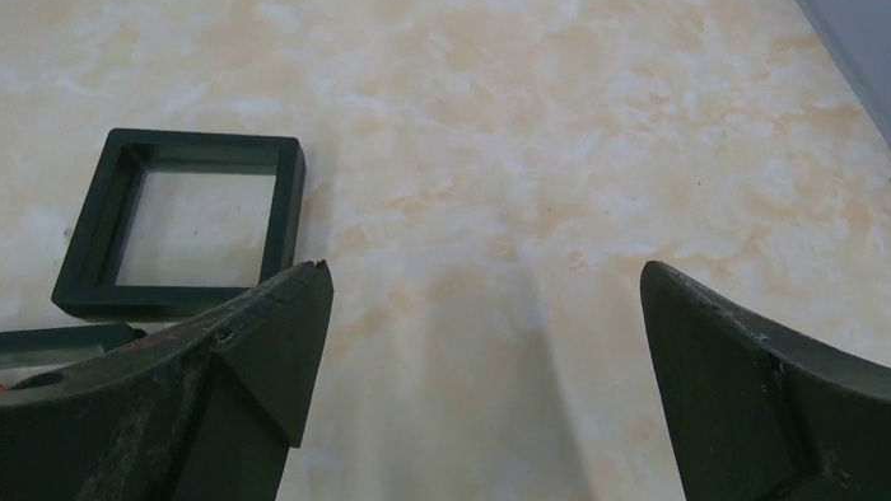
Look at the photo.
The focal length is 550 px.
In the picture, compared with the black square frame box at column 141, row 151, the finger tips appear lower.
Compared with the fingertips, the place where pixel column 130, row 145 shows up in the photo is higher.
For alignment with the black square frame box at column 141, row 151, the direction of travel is left.
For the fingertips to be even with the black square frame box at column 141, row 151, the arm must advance 6.9 cm.
